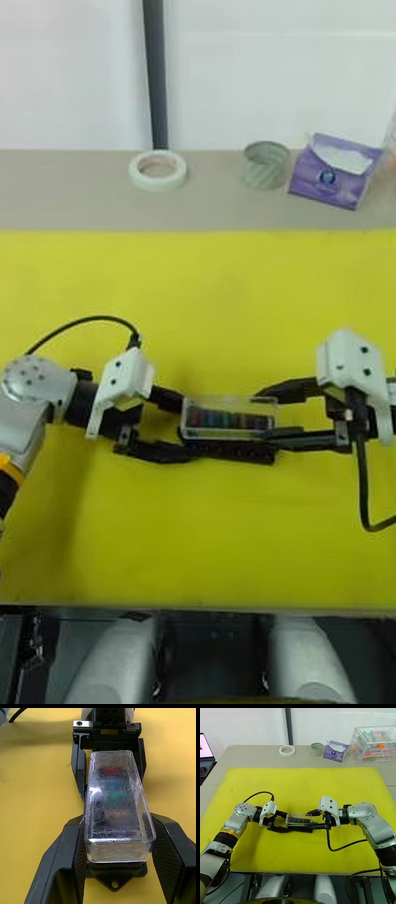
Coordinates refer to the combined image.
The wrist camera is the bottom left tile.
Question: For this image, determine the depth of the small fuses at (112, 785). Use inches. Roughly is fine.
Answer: I'd estimate 4 inches.

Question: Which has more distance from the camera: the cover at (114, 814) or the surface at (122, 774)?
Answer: It's the surface at (122, 774).

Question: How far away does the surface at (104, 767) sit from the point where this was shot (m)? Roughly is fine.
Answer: Estimated at 0.13 meters.

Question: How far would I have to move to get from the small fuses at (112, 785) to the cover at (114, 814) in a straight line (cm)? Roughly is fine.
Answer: About 3 centimeters.

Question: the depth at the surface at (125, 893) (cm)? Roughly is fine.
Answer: That's 11 centimeters.

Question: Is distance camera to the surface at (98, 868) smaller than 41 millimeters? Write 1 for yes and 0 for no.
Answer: 0

